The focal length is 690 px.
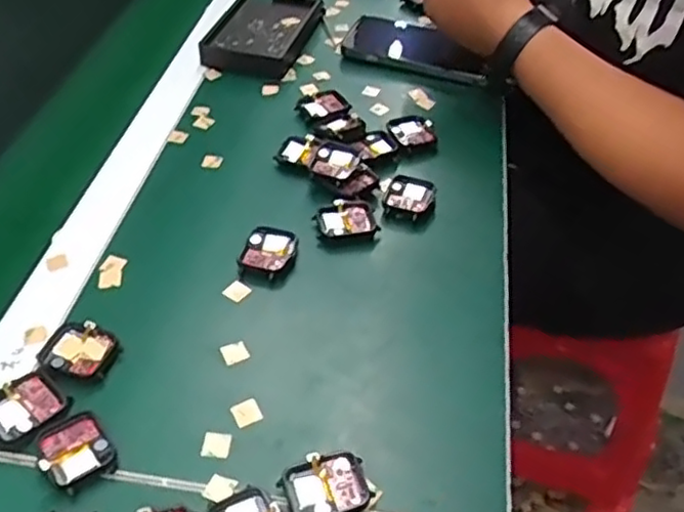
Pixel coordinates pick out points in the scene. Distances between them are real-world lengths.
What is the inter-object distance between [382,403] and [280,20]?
1.538 feet

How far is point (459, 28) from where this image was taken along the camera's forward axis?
657mm

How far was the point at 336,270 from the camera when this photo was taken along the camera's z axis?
0.51 meters

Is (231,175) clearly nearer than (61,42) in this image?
Yes

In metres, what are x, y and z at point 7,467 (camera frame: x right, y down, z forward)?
(-0.188, 0.119, 0.388)

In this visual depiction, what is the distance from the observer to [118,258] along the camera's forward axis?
1.676ft

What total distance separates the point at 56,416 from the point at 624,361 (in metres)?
0.76

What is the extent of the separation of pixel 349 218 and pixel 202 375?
0.17 metres

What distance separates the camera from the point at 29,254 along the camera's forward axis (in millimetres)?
553

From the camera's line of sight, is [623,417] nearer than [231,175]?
No

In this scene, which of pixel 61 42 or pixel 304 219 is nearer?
pixel 304 219

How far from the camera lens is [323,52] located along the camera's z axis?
72.5 centimetres

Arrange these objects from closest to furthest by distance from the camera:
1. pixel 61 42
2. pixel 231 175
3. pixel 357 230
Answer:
pixel 357 230 → pixel 231 175 → pixel 61 42

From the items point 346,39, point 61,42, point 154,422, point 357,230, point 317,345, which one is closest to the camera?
point 154,422

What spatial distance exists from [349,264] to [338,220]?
3.8 centimetres

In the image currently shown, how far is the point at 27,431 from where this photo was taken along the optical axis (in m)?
0.40

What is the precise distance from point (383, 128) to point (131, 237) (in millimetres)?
239

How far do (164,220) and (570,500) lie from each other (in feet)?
3.05

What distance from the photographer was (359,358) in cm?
45.0

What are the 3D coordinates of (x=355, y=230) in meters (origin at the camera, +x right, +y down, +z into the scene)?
(0.011, -0.019, 0.529)

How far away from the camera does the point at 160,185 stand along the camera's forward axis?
57.0 cm

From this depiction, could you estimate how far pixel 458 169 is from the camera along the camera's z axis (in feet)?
1.95

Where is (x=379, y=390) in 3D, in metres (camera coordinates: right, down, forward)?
(0.024, 0.085, 0.436)
